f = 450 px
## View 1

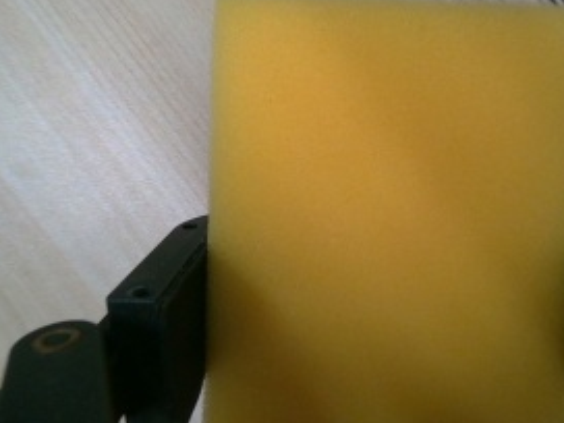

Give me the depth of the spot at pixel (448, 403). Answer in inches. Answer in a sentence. It's roughly 3.1 inches from the lens.
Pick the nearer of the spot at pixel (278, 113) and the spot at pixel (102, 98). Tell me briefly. Should be the spot at pixel (278, 113).
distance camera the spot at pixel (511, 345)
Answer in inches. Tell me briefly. Approximately 3.0 inches.
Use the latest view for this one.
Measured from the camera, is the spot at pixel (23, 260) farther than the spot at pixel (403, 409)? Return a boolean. True
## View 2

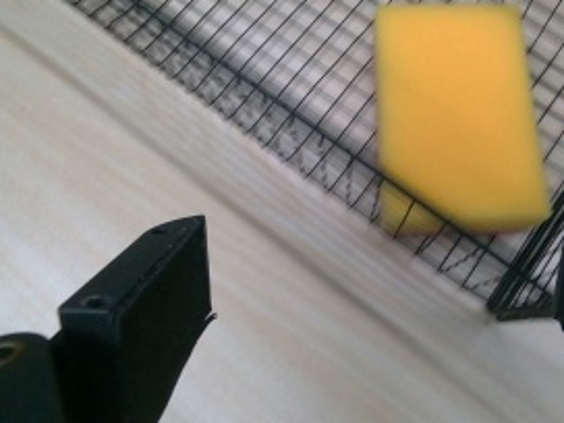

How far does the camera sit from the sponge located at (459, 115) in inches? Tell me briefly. Somewhere near 7.4 inches.
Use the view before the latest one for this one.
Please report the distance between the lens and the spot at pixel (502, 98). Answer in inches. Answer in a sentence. It's roughly 2.9 inches from the lens.
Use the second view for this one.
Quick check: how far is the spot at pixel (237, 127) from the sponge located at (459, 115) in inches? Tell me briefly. About 4.4 inches apart.
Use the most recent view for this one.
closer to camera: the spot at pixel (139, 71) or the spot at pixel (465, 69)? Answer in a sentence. The spot at pixel (465, 69) is the nearer one.
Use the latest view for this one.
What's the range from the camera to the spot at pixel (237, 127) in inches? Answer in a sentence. The camera is 9.4 inches from the spot at pixel (237, 127).
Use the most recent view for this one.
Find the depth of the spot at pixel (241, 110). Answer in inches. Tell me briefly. Estimated at 9.5 inches.
